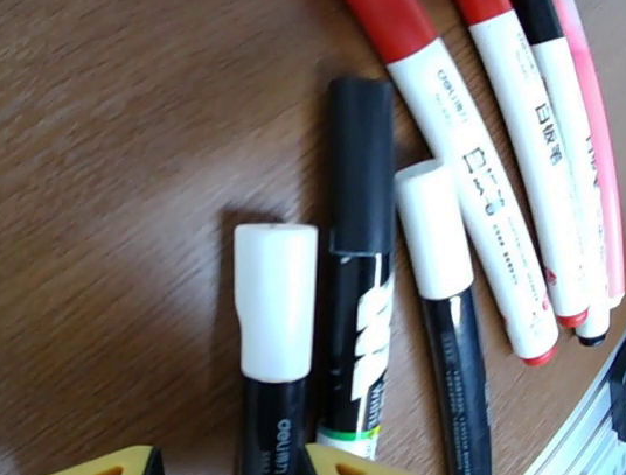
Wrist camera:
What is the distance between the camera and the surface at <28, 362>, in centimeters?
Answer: Approximately 8.6 centimeters
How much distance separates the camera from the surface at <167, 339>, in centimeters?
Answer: Approximately 9.9 centimeters
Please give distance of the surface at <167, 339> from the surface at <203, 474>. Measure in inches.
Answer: Approximately 1.4 inches
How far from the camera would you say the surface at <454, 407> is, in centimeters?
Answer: Approximately 12.9 centimeters
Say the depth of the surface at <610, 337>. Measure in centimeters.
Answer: Approximately 19.1 centimeters
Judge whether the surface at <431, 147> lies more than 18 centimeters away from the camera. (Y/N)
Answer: N
